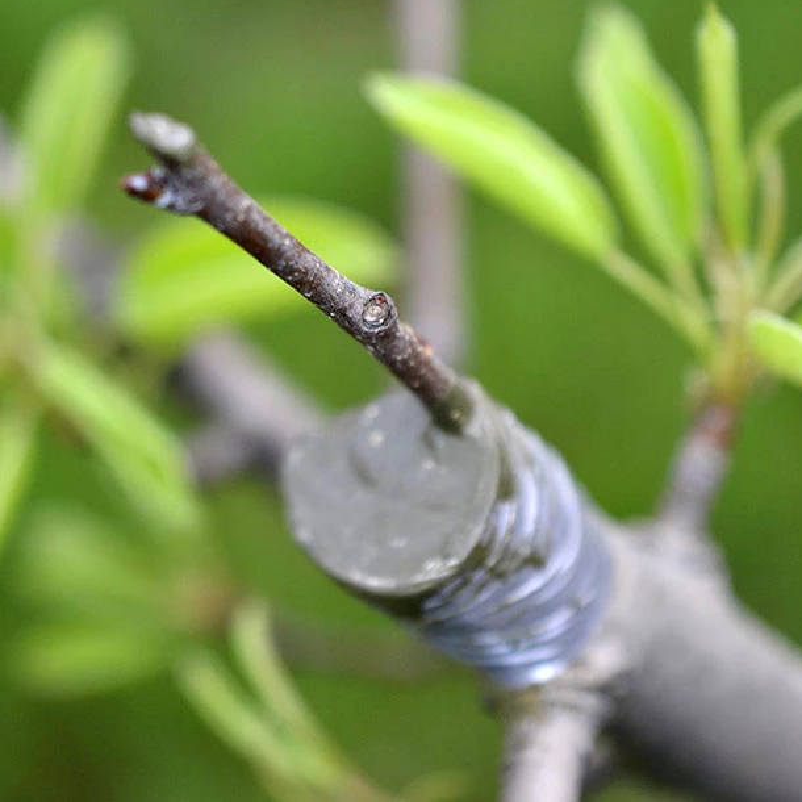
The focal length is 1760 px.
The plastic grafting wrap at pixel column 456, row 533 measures 1 in across.
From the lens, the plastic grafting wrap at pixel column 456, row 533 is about 8 in away.
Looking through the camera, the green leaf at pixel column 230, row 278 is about 12 in away.
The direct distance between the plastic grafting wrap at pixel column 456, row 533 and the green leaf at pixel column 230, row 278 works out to 5 in.
